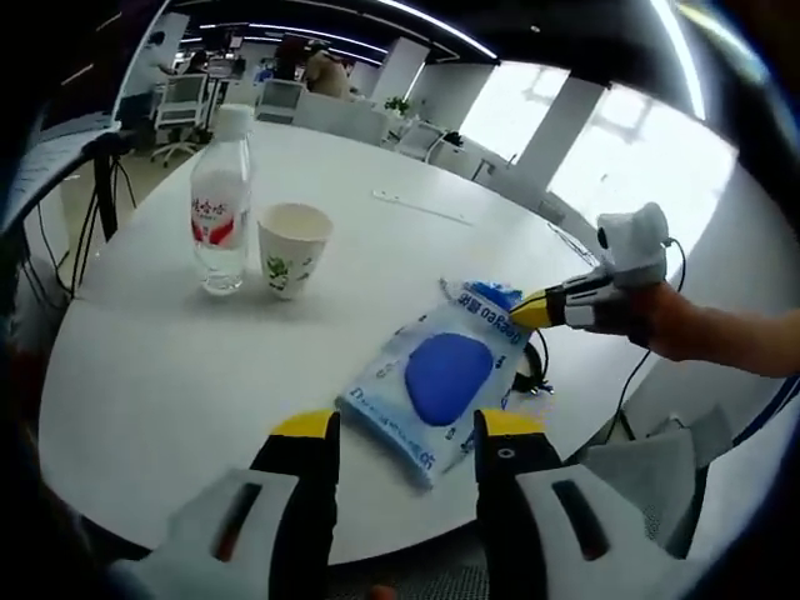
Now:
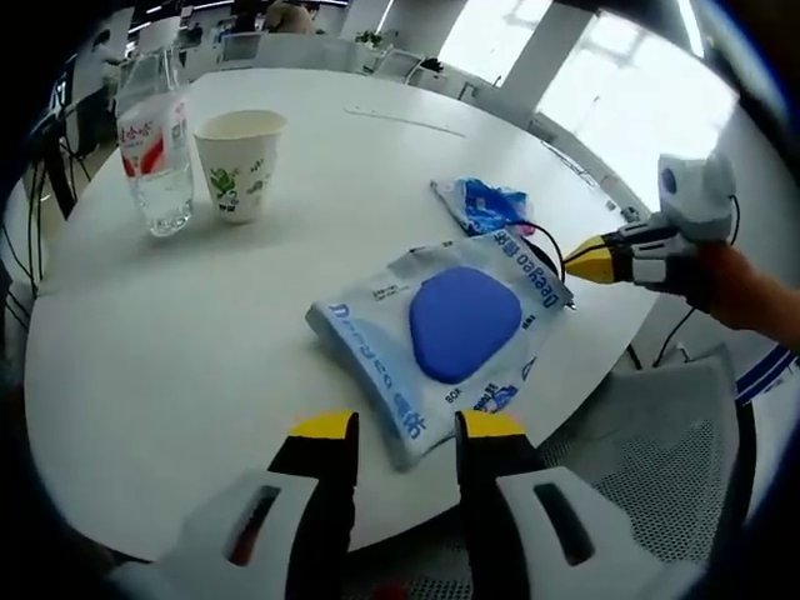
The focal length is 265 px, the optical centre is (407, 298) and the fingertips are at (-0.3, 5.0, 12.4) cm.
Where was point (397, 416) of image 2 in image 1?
[414, 456]
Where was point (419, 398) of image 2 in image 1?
[425, 441]
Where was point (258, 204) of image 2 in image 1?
[301, 287]
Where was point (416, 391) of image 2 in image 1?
[423, 436]
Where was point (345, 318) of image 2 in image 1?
[365, 396]
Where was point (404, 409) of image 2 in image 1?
[417, 451]
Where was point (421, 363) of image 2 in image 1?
[420, 413]
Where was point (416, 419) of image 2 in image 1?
[427, 456]
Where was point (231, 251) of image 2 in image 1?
[277, 324]
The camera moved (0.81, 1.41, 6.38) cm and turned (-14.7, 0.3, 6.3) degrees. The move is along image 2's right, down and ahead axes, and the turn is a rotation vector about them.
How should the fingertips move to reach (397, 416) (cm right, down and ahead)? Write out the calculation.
In image 1: (414, 456)
Lens distortion: too large to triangulate
Estimated depth: about 13.6 cm
Right of the camera: about -0.6 cm
Down from the camera: about 6.5 cm
From the fingertips = (right, down, depth) - fingertips = (-0.6, 6.5, 13.6) - (-0.3, 5.0, 12.4) = (-0.3, 1.5, 1.2) cm
Between the fingers? maybe
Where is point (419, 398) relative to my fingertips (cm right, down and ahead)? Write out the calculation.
In image 1: (425, 441)
Lens distortion: too large to triangulate
Estimated depth: about 14.8 cm
Right of the camera: about 0.7 cm
Down from the camera: about 5.8 cm
From the fingertips = (right, down, depth) - fingertips = (0.7, 5.8, 14.8) - (-0.3, 5.0, 12.4) = (1.0, 0.8, 2.4) cm
Between the fingers? no
